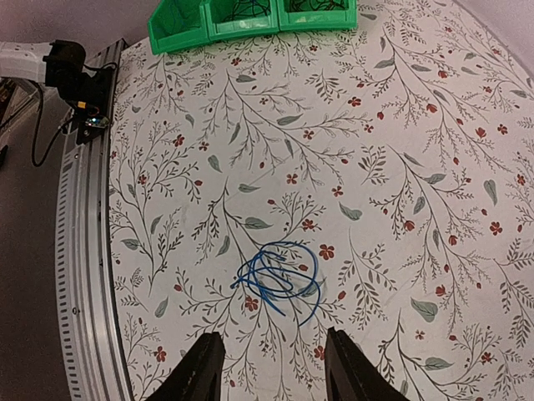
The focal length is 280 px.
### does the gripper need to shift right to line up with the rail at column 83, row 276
Nope

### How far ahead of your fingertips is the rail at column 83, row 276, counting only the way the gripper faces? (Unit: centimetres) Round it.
Approximately 21 centimetres

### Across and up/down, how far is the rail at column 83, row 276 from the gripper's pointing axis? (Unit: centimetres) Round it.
27 centimetres to the left and 16 centimetres down

